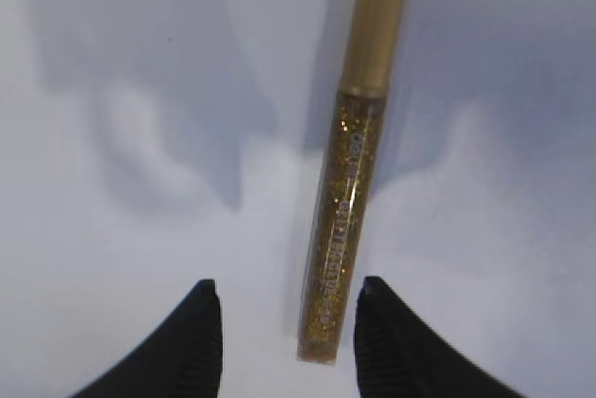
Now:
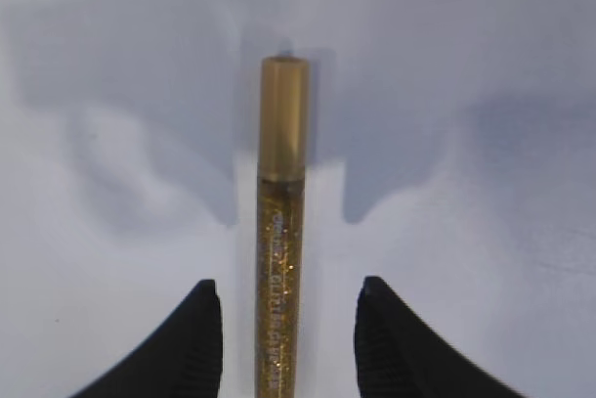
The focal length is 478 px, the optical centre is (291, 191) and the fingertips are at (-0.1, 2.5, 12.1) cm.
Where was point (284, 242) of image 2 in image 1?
[358, 165]
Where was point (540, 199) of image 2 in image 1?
out of view
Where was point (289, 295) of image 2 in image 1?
[354, 224]
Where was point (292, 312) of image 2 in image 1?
[353, 244]
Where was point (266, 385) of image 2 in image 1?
[316, 320]
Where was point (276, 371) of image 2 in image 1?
[329, 305]
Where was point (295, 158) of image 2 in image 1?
[382, 74]
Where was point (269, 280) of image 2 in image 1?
[336, 205]
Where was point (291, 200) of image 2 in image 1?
[372, 120]
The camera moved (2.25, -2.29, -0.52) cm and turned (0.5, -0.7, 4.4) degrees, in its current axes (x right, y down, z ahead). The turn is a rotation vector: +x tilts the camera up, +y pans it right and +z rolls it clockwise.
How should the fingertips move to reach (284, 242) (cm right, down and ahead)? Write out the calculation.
Match in image 1: (358, 165)
Lens distortion: small
With the camera's turn undone = (358, 165) rotated by (-0.5, 0.7, -4.4) degrees = (362, 164)
Disparity in x = 362 − 284 = 78 px
Pixels from centre = 362 − 291 = 71 px
Depth = (focal length × move right − pixels from centre × move ahead) / disparity = (478 × 2.25 − 71 × (-0.52)) / 78 = (1075.5 − (-36.92)) / 78 = 1112.42 / 78 = 14.3 cm
Right of the camera = (x − centre x) × depth / focal length = (284 − 291) × 14.3 / 478 = -0.2 cm
Down from the camera = (y − centre y) × depth / focal length = (242 − 191) × 14.3 / 478 = 1.5 cm
From the fingertips = (right, down, depth) − fingertips = (-0.2, 1.5, 14.3) − (-0.1, 2.5, 12.1) = (-0.1, -1.0, 2.2) cm
Would the fingertips close on that exact spot? no
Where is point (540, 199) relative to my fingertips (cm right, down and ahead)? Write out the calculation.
Match in image 1: out of view, so can't triangulate
Depth ≈ 14.8 cm
Right of the camera = (x − centre x) × depth / focal length = (540 − 291) × 14.8 / 478 = 7.7 cm
Down from the camera = (y − centre y) × depth / focal length = (199 − 191) × 14.8 / 478 = 0.2 cm
From the fingertips = (right, down, depth) − fingertips = (7.7, 0.2, 14.8) − (-0.1, 2.5, 12.1) = (7.8, -2.3, 2.7) cm
Would the fingertips close on that exact spot? no
